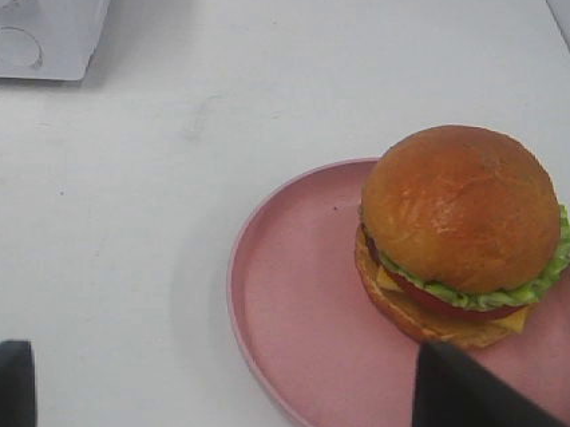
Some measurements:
the burger forward distance from tips along the gripper's axis:
204 millimeters
tool-frame move to the round button seen at (15, 44):
Left by 147 millimeters; up by 12 millimeters; forward by 406 millimeters
distance, fingertips to the pink plate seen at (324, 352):
274 millimeters
the burger left/right from fingers:
Right by 122 millimeters
